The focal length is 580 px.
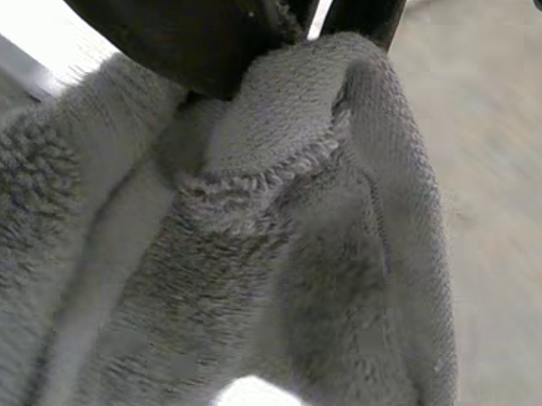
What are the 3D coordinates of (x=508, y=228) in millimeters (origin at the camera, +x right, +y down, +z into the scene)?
(266, 30, 634)

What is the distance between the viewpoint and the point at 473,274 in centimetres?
63.6

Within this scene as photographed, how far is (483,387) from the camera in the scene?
588mm

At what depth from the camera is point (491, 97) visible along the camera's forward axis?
0.708 meters

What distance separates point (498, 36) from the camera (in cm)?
73.8

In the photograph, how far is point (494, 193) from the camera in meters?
0.658

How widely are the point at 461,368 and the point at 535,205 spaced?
0.638 feet

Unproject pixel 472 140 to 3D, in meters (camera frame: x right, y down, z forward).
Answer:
(0.250, -0.077, 0.700)

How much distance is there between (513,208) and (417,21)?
339 mm

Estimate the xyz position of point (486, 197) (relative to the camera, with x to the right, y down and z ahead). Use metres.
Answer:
(0.252, -0.005, 0.662)

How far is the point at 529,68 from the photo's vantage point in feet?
2.276

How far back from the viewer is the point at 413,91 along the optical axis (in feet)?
2.562

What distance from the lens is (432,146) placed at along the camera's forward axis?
2.396ft

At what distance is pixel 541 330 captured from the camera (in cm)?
57.6
